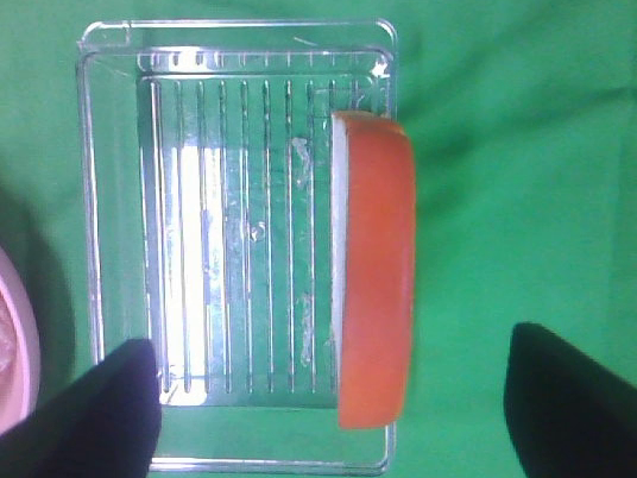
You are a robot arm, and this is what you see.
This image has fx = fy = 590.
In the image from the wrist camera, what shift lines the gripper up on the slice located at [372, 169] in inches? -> 0.6 inches to the right, then 1.1 inches up
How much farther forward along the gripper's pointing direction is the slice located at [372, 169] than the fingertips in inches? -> 2.1 inches
